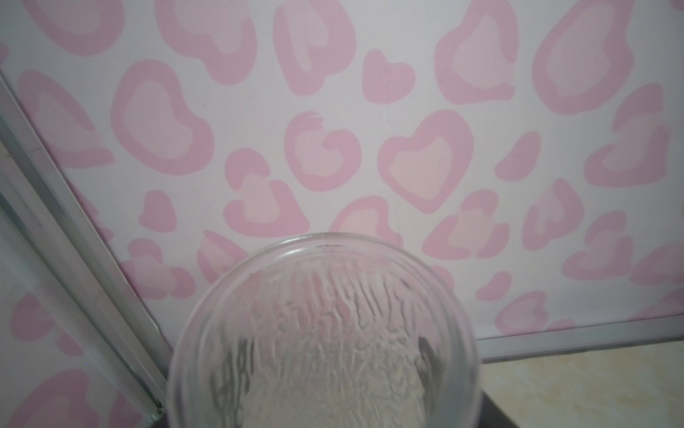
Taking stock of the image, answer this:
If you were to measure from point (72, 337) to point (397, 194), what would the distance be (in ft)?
0.986

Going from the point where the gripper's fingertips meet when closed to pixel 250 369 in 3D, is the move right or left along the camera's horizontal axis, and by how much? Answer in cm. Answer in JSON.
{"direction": "left", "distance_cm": 2.8}

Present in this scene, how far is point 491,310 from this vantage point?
0.257 metres

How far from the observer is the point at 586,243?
0.740 ft

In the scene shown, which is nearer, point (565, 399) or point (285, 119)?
point (285, 119)

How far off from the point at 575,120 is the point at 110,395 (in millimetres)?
463

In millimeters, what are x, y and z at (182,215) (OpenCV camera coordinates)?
(-127, 1, 203)

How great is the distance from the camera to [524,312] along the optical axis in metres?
0.261

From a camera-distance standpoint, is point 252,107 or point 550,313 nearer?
point 252,107

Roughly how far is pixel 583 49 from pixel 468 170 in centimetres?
9.8

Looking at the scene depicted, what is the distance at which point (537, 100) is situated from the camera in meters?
0.174

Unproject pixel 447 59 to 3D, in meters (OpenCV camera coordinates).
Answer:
(0.078, -0.098, 0.162)

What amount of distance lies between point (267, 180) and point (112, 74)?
11.8 cm

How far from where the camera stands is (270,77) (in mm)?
163

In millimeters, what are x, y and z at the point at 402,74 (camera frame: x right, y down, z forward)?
(48, -90, 165)

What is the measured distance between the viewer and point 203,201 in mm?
198

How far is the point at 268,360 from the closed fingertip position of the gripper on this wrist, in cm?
6.0

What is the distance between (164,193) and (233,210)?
5.5 cm

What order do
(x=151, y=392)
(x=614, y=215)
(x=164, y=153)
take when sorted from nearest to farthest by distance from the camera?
1. (x=164, y=153)
2. (x=614, y=215)
3. (x=151, y=392)

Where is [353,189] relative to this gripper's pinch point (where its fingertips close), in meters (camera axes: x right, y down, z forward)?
(0.018, -0.070, 0.104)

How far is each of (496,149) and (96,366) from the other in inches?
15.47

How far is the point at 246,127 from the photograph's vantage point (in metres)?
0.176

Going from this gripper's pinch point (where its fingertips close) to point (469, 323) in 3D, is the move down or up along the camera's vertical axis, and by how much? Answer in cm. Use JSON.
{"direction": "down", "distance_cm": 6.2}

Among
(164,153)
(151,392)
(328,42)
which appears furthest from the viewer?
(151,392)

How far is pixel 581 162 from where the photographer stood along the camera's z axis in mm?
194

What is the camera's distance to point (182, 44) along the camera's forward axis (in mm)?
154

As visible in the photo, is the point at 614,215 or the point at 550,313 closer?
the point at 614,215
